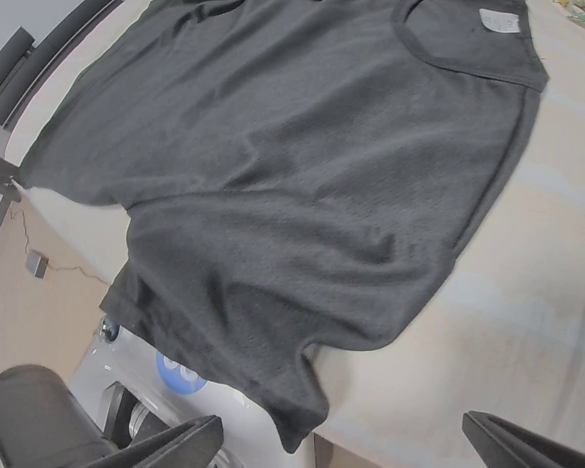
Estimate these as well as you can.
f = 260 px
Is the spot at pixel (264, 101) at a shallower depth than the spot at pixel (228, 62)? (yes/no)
Yes

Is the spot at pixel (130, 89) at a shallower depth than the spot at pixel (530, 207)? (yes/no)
No

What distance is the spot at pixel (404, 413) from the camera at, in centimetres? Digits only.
8.5

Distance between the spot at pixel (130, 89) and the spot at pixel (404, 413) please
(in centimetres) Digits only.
36.5

